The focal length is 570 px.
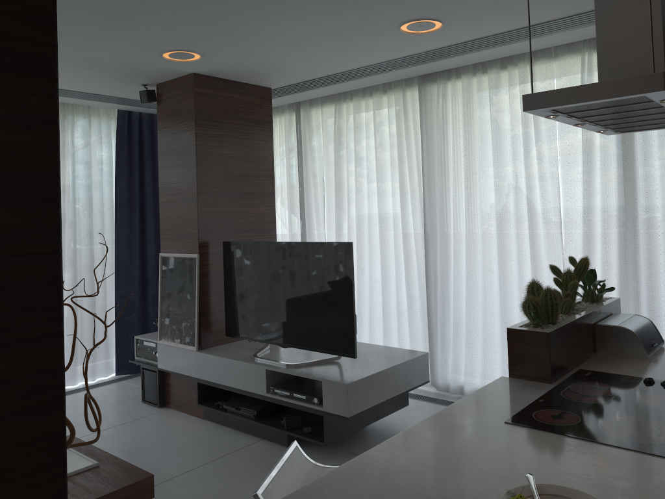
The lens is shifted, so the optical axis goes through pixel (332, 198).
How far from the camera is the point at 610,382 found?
2249 millimetres

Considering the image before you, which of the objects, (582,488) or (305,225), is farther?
(305,225)

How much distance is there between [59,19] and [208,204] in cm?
168

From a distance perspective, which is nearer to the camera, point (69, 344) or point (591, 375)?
point (591, 375)

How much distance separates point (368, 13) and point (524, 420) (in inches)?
86.3

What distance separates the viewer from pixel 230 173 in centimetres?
448

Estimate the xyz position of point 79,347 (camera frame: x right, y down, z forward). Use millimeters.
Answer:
(-2307, 1364, 5232)

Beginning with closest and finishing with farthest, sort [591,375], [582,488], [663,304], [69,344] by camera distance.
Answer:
1. [582,488]
2. [591,375]
3. [663,304]
4. [69,344]

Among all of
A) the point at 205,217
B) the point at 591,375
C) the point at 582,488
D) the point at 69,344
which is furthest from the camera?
the point at 69,344

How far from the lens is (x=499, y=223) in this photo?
4213mm

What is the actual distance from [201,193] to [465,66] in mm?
2238

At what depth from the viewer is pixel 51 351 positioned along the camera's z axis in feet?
0.96

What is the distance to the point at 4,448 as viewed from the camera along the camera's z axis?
27 centimetres

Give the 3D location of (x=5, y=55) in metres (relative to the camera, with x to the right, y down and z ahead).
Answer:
(-0.16, -0.07, 0.28)

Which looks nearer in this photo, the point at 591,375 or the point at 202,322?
the point at 591,375

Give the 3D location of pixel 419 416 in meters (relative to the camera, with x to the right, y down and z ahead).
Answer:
(0.62, 1.56, 4.09)

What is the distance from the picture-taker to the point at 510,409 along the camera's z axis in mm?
2000

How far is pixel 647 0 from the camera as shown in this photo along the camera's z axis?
2295mm

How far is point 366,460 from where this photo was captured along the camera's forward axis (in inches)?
63.8

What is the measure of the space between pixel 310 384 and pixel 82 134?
327 centimetres

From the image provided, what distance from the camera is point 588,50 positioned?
382 cm

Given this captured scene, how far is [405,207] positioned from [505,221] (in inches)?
35.1

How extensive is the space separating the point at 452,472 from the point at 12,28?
1.56 meters
